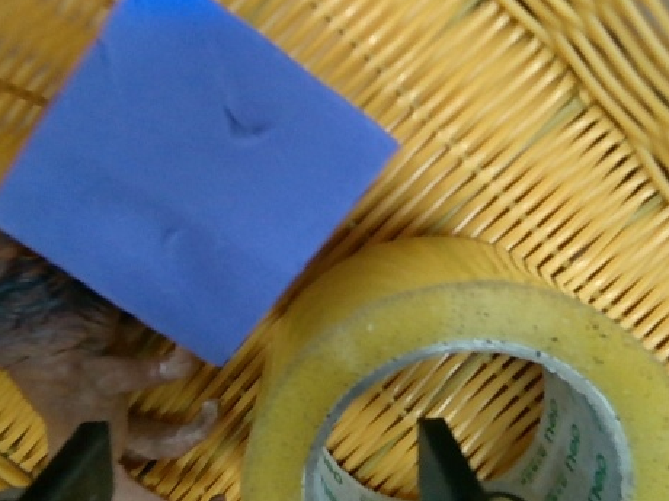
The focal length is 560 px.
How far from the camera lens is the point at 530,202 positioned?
0.541ft

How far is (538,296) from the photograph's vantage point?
0.409 ft

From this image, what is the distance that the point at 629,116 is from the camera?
15.3cm

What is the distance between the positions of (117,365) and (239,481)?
2.41 inches

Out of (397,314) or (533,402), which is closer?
(397,314)

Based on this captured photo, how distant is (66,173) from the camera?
0.329 ft

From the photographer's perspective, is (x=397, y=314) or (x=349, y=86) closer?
(x=397, y=314)

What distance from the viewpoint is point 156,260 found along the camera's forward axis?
0.105 m

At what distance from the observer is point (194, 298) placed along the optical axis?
108 millimetres

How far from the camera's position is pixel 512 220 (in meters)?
0.166

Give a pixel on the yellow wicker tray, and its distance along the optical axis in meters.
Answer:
(592,53), 0.143 meters

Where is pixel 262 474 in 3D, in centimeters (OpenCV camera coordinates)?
(-1.8, 5.4, 13.8)

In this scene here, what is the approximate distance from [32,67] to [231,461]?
0.441 ft

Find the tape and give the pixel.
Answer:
(476,327)

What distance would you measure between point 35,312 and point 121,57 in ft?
0.272

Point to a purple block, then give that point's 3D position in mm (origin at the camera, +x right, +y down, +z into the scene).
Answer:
(191, 159), at (-26, -17, 101)

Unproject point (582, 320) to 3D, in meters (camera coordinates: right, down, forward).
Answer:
(0.054, 0.015, 0.126)

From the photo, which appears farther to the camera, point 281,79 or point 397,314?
point 397,314

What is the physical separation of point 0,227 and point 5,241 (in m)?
0.056

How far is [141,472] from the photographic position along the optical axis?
0.619 ft

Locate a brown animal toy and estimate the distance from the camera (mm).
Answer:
(69, 327), 150 mm
